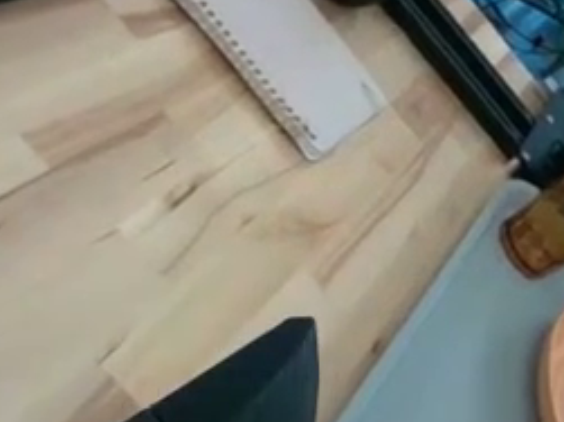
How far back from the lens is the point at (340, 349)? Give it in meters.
The camera is 0.47 meters from the point at (340, 349).
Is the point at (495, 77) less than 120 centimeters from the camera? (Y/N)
Y.
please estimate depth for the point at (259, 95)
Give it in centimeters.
It's roughly 54 centimeters from the lens.
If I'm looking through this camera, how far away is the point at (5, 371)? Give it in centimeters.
It's 35 centimeters away.
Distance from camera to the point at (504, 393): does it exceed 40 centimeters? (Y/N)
Y.
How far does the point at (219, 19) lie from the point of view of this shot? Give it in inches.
I'd say 21 inches.
